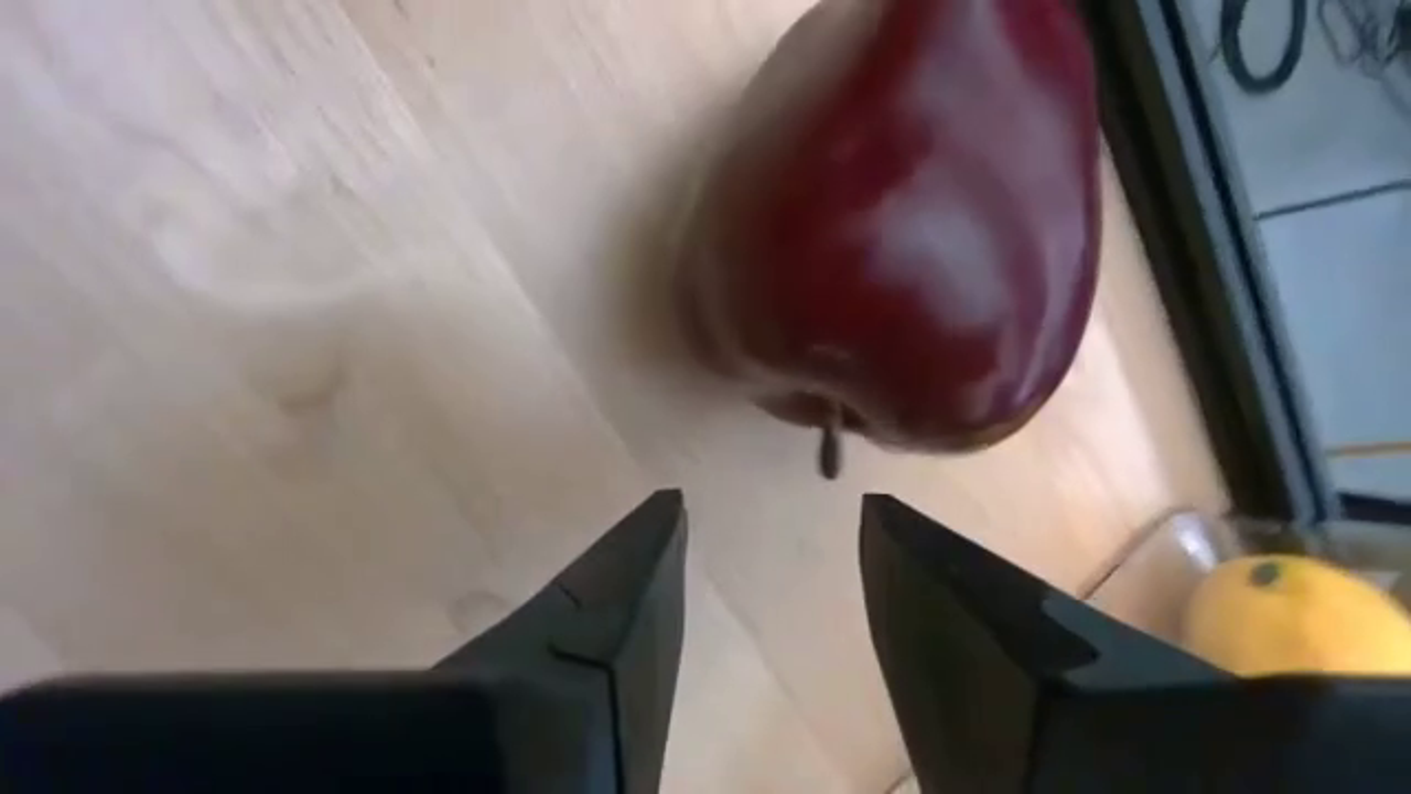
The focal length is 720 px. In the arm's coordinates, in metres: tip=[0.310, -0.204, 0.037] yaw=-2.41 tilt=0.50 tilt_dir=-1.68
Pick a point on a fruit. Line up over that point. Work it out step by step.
Fruit: pixel (889, 256)
Where the gripper would land: (678, 479)
Gap right in the image: about 0.010 m
Gap up in the image: about 0.038 m
Image right, in the arm's axes = (cos(yaw), sin(yaw)) = (cos(-2.41), sin(-2.41)) = (-0.744, -0.668)
Image up, in the arm's axes = (-sin(yaw), cos(yaw)) = (0.668, -0.744)
Move = gap right * image right + gap up * image up = 0.010 * (-0.744, -0.668) + 0.038 * (0.668, -0.744) = (0.018, -0.035) m
Target = tip + move = (0.310, -0.204) + (0.018, -0.035) = (0.328, -0.239) m
Distance to move = sqrt(0.018^2 + (-0.035)^2) = 0.039 m
Lined up to begin with (within 0.02 m)? 0.039 >= 0.02, so no
